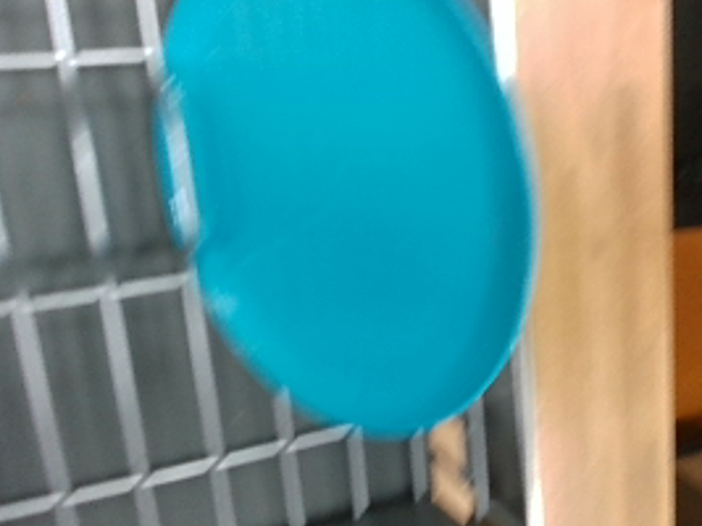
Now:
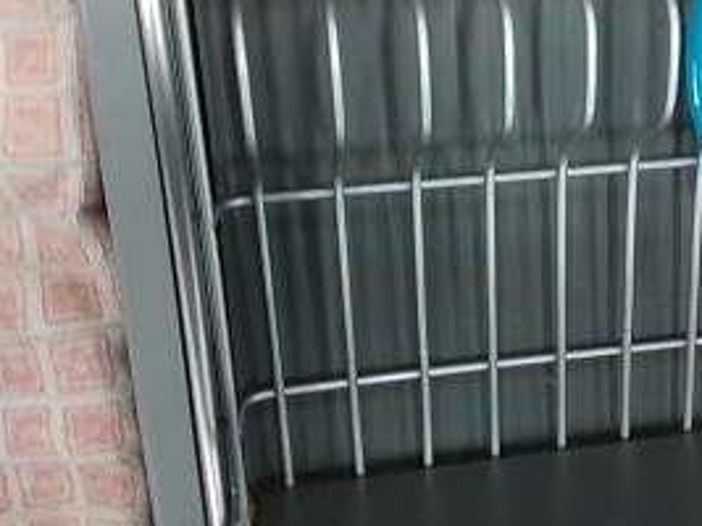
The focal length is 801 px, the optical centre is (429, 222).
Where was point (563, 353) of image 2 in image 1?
[65, 497]
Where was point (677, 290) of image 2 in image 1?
[201, 409]
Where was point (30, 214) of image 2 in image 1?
out of view
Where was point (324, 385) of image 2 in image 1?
out of view
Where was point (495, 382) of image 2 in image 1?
out of view
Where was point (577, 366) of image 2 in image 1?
[94, 508]
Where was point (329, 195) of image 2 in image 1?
out of view
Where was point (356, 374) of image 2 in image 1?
out of view
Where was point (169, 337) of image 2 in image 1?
out of view
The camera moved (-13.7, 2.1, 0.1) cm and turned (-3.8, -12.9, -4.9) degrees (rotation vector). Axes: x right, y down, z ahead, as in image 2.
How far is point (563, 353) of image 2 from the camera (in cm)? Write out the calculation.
Match in image 1: (65, 497)
Lens distortion: small
Without the rotation = (65, 497) rotated by (3.8, 12.9, 4.9) degrees = (252, 400)
Shift in x = 252 - 563 = -311 px
Pixels from centre = 252 - 429 = -177 px
Depth = (focal length * move right - pixels from centre * move ahead) / shift = (801 * (-13.7) - (-177) * 0.1) / (-311) = (-10973.7 - (-17.7)) / (-311) = -10956 / (-311) = 35.2 cm
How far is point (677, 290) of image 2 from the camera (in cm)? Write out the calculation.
Match in image 1: (201, 409)
Lens distortion: small
Without the rotation = (201, 409) rotated by (3.8, 12.9, 4.9) degrees = (377, 336)
Shift in x = 377 - 677 = -300 px
Pixels from centre = 377 - 429 = -52 px
Depth = (focal length * move right - pixels from centre * move ahead) / shift = (801 * (-13.7) - (-52) * 0.1) / (-300) = (-10973.7 - (-5.2)) / (-300) = -10968.5 / (-300) = 36.6 cm
